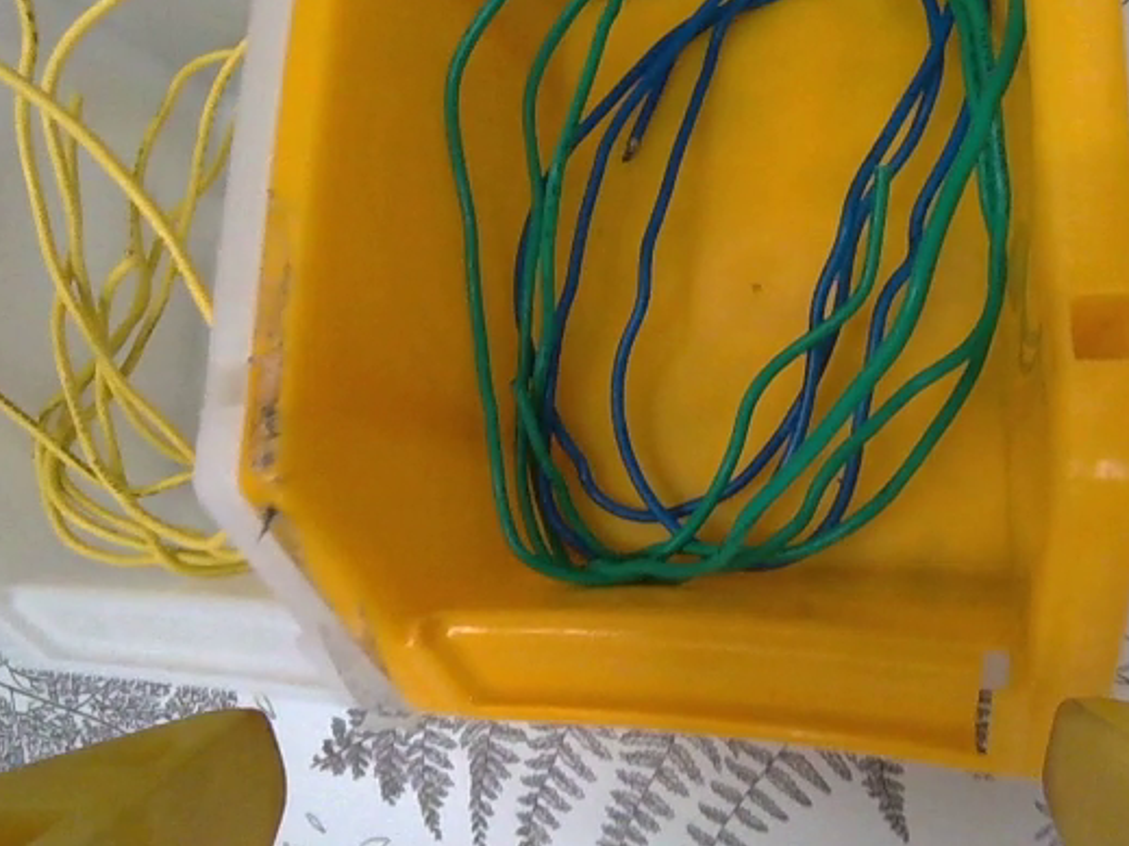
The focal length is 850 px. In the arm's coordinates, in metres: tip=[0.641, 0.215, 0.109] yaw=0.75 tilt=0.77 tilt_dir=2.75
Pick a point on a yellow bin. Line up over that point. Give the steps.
Yellow bin: pixel (692, 653)
Spot straight below the gripper: (766, 712)
Offset right in the image: about -0.010 m
Offset up in the image: about 0.009 m
Image right, in the arm's axes = (cos(yaw), sin(yaw)) = (cos(0.75), sin(0.75)) = (0.732, 0.682)
Image up, in the arm's axes = (-sin(yaw), cos(yaw)) = (-0.682, 0.732)
Move = offset right * image right + offset up * image up = -0.010 * (0.732, 0.682) + 0.009 * (-0.682, 0.732) = (-0.013, 0.000) m
New position = tip + move = (0.641, 0.215) + (-0.013, 0.000) = (0.628, 0.215) m
Distance to move = sqrt((-0.013)^2 + 0.000^2) = 0.013 m
Lined up already (within 0.02 m)? 0.013 < 0.02, so yes
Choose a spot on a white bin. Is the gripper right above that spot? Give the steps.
White bin: pixel (129, 631)
Spot straight below the gripper: (766, 712)
Offset right in the image: about -0.145 m
Offset up in the image: about 0.015 m
Image right, in the arm's axes = (cos(yaw), sin(yaw)) = (cos(0.75), sin(0.75)) = (0.732, 0.682)
Image up, in the arm's axes = (-sin(yaw), cos(yaw)) = (-0.682, 0.732)
Move = offset right * image right + offset up * image up = -0.145 * (0.732, 0.682) + 0.015 * (-0.682, 0.732) = (-0.116, -0.088) m
New position = tip + move = (0.641, 0.215) + (-0.116, -0.088) = (0.525, 0.127) m
Distance to move = sqrt((-0.116)^2 + (-0.088)^2) = 0.146 m
Lined up (within 0.02 m)? 0.146 >= 0.02, so no
